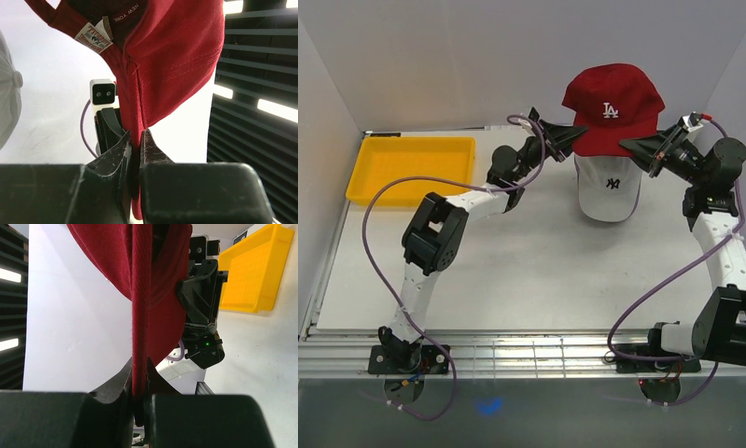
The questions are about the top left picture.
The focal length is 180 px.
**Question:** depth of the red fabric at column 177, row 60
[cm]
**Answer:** 13.9 centimetres from the camera.

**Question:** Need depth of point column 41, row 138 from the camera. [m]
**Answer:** The camera is 0.568 metres from point column 41, row 138.

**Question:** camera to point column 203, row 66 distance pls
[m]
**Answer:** Depth: 0.147 metres.

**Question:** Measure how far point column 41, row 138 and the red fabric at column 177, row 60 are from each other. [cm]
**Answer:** It comes to 56.7 centimetres.

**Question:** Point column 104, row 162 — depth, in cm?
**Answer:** Point column 104, row 162 sits about 8.1 centimetres away.

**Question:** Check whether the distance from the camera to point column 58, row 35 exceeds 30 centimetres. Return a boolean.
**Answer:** True

